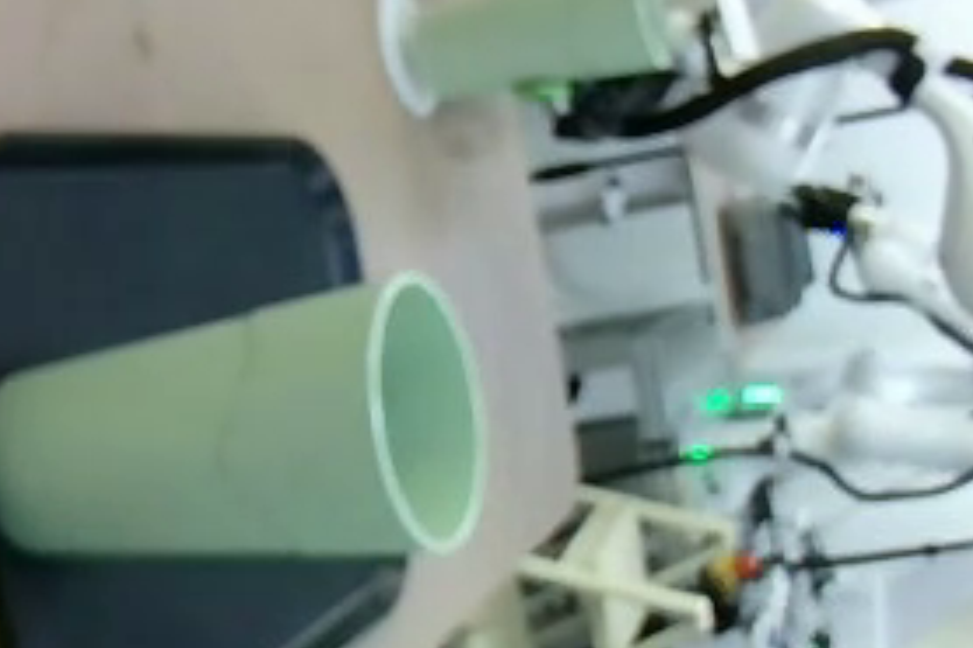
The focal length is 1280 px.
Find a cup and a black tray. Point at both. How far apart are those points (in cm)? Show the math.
Cup: pixel (292, 429), depth ≈ 36.7 cm
Black tray: pixel (75, 246), depth ≈ 50.3 cm
Difference across the image ≈ 11.3 cm
Depth difference = 50.3 − 36.7 = 13.6 cm
Total distance = √(difference across the image² + depth difference²) = √(11.3² + 13.6²) = 17.7 cm
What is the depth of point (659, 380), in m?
2.604
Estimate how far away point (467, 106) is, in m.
0.972
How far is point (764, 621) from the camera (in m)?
2.491
